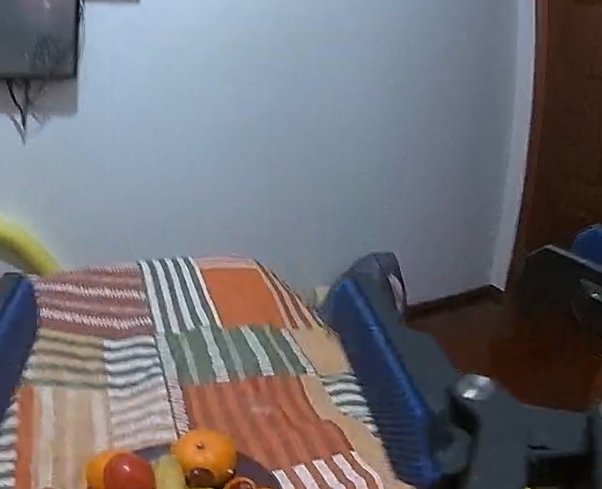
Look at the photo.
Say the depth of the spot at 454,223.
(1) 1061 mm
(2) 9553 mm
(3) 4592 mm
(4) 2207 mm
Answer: 4
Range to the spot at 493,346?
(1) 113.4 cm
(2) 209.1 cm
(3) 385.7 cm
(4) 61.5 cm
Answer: 2
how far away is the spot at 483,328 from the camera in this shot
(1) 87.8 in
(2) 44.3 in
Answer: 1
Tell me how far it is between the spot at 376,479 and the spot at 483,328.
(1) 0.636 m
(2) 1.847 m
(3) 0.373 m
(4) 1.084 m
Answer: 2
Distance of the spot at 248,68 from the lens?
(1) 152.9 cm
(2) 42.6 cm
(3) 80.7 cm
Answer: 1
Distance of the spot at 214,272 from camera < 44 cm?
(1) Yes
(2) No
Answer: 2
